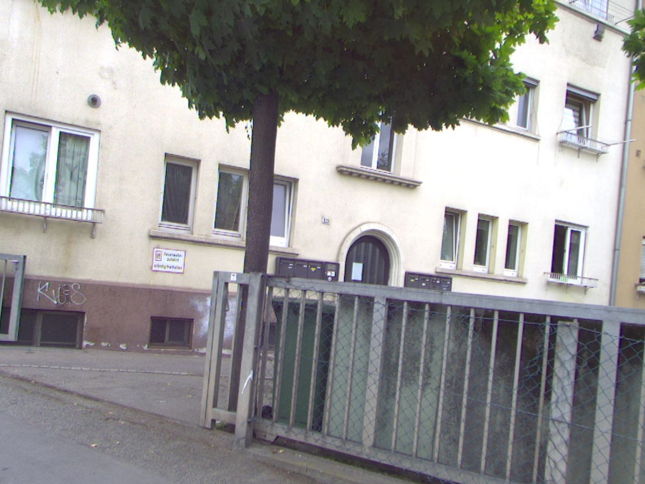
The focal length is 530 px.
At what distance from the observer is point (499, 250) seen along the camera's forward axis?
11125 mm

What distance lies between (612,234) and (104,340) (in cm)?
1146

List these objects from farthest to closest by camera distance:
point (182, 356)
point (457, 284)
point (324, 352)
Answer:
point (457, 284) > point (182, 356) > point (324, 352)

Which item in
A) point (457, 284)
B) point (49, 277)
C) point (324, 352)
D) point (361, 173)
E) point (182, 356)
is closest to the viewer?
point (324, 352)

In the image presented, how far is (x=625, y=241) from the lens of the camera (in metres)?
13.1

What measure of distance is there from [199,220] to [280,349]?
14.9 ft

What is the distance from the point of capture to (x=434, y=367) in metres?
3.41

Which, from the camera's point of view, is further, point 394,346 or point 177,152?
point 177,152

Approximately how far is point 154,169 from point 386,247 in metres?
4.41

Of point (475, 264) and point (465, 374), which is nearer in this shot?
point (465, 374)

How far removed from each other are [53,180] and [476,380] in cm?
633

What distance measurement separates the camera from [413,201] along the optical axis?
1010 cm

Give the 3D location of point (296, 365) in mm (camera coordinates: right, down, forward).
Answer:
(-425, 1936, 8411)

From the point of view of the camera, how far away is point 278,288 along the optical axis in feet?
12.4

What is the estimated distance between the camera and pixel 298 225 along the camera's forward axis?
352 inches

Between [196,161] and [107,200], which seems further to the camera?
[196,161]

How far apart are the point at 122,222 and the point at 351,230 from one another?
12.8ft

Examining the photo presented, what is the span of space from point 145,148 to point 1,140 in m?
1.89

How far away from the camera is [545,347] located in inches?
123

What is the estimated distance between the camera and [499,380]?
3.23 metres

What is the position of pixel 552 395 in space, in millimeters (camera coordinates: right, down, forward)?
(1323, 857, 3077)

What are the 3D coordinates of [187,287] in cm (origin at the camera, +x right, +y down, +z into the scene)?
(-210, 67, 801)

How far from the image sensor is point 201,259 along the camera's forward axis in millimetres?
8123
